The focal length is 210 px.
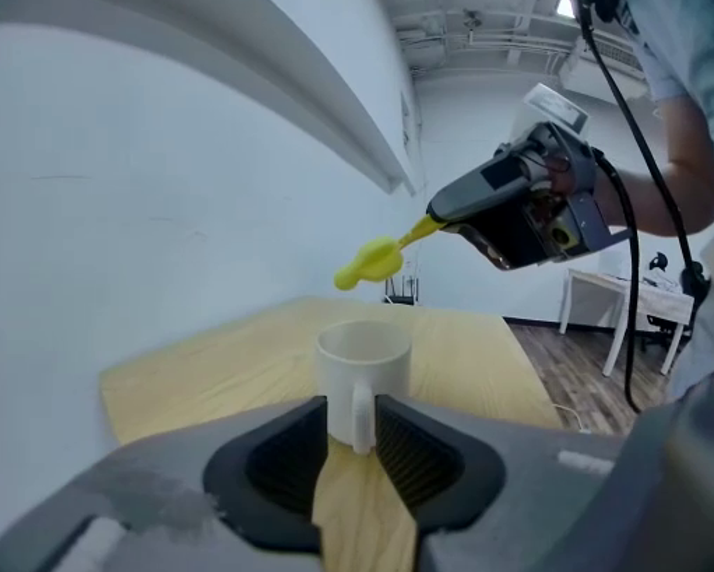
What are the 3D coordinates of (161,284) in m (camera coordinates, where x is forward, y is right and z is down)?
(0.307, -0.365, -0.003)

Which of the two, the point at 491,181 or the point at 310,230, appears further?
the point at 310,230

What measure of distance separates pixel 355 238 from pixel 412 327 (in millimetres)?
821

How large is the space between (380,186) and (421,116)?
4.772 ft

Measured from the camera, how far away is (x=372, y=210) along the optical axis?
1.374m

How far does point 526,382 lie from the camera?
22.2 centimetres

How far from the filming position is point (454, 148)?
6.563 ft

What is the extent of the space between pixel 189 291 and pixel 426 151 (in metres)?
2.604

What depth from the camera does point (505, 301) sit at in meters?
2.089

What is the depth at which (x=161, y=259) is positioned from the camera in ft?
0.996

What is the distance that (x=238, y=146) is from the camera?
1.387 ft

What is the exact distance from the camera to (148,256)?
0.281 m

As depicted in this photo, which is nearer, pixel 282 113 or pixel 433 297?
pixel 282 113

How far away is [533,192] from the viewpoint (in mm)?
138

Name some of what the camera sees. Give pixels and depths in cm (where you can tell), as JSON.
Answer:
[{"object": "cup", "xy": [363, 347]}, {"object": "tabletop", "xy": [204, 367], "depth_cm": 26.3}]

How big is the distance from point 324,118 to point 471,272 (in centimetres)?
208.2

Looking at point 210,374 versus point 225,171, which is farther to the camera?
point 225,171

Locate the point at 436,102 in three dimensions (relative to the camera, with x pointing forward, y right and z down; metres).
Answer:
(1.935, 0.946, -2.119)
